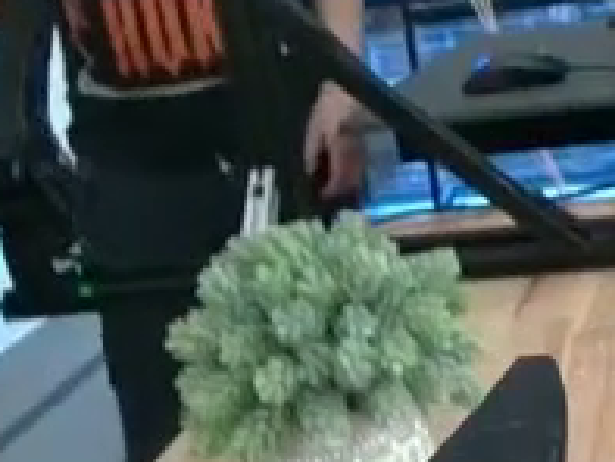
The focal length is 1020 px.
How far apart, point to point, are the spot at (335,326) and the spot at (491,251) (cm)? Leave out the unit. 36.7
How far apart, point to point, are the spot at (494,294) and the spot at (14,413) (cm)? Leave out the unit. 256.6
How far apart, point to point, are the spot at (344,238) and the spot at (48,210) (cm)? Leave out the unit. 48.8
